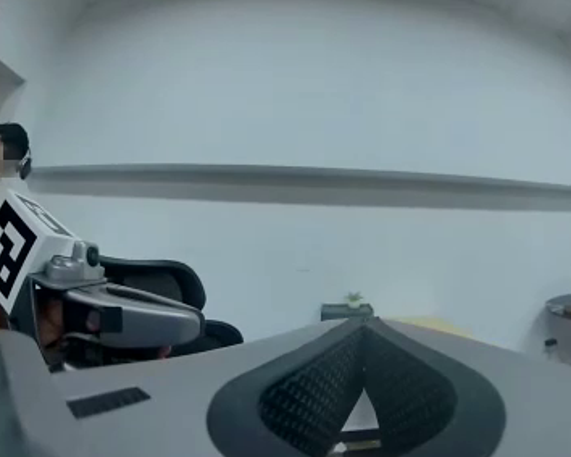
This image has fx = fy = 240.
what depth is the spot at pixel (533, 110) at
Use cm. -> The camera is 95.3cm from the spot at pixel (533, 110).
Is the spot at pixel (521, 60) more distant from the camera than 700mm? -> Yes.
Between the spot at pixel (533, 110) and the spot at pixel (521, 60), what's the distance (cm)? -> Close to 49.6cm.
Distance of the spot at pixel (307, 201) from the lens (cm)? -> Estimated at 130.6cm.
